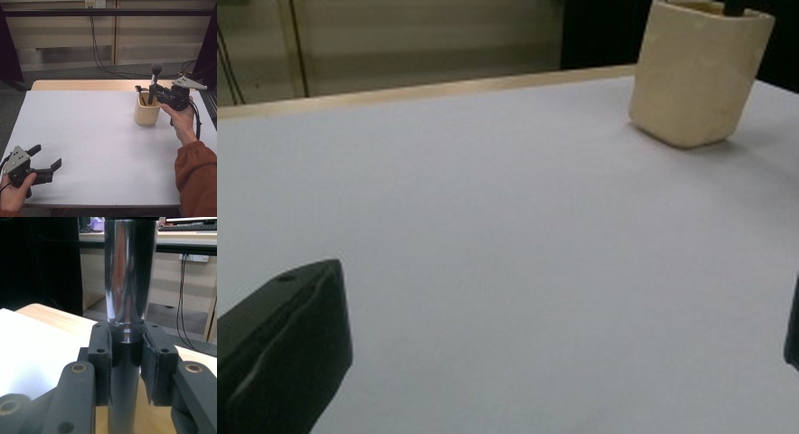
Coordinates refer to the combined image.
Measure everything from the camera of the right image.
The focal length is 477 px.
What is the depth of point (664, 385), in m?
0.205
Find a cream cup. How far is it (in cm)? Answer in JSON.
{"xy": [697, 68], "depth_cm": 37.6}
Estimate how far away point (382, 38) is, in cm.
148.4
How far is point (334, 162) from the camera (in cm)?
34.1
